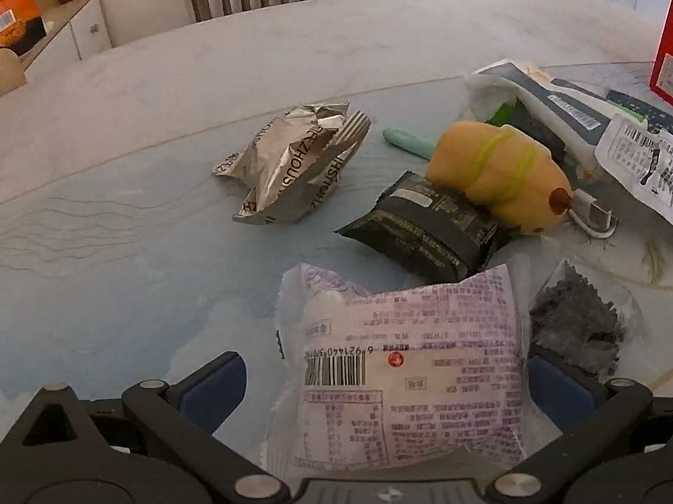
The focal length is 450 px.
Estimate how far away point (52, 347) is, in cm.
18.0
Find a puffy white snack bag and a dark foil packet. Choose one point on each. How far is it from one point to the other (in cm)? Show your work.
Puffy white snack bag: pixel (417, 374), depth ≈ 13.6 cm
Dark foil packet: pixel (427, 228), depth ≈ 19.9 cm
Offset in the image plane ≈ 5.0 cm
Depth offset = 19.9 − 13.6 = 6.3 cm
Distance = √(offset in the image plane² + depth offset²) = √(5.0² + 6.3²) = 8.0 cm
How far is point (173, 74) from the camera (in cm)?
38.7
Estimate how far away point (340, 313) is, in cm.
14.9
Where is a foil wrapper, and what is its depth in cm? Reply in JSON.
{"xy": [292, 164], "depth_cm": 21.8}
